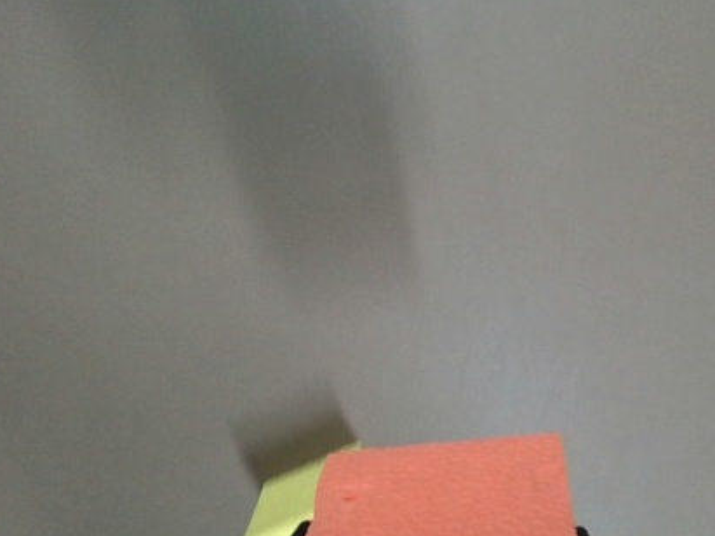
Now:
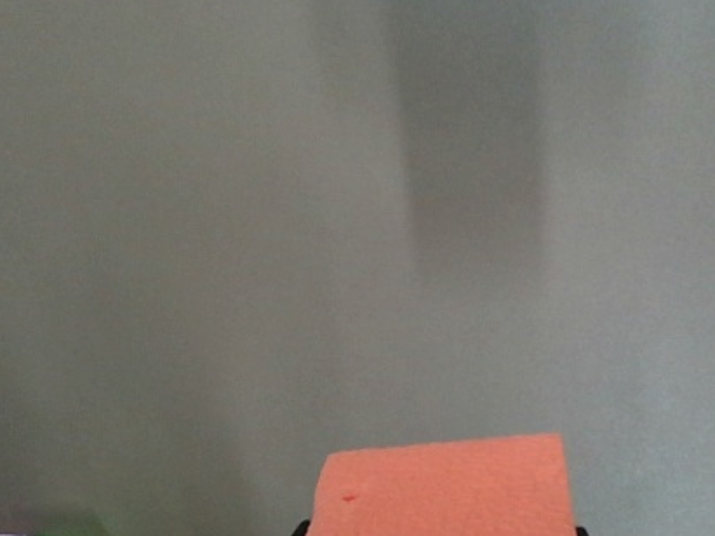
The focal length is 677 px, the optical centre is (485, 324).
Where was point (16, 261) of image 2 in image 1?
out of view
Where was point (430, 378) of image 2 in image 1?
[235, 233]
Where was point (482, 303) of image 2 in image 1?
[272, 140]
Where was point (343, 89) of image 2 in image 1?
out of view
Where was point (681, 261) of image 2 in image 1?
[456, 62]
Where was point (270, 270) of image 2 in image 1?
[26, 147]
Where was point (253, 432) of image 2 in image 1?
[45, 344]
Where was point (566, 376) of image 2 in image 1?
[373, 201]
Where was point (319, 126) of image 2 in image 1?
out of view
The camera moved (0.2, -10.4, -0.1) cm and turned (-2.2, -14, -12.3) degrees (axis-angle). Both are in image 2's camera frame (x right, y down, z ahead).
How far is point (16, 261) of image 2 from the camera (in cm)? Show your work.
In image 1: out of view, so can't triangulate
Estimated depth ≈ 37.9 cm
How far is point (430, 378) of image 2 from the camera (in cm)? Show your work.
In image 1: (235, 233)
Lens distortion: small
Without the rotation = (235, 233) rotated by (2.2, 14, 12.3) degrees = (435, 180)
Parallax in y = 180 - 378 = -198 px
Pixels from centre = 180 - 324 = -144 px
Depth = (focal length * move down - pixels from centre * move ahead) / parallax = (677 * (-10.4) - (-144) * (-0.1)) / (-198) = (-7040.8 - 14.4) / (-198) = -7055.2 / (-198) = 35.6 cm
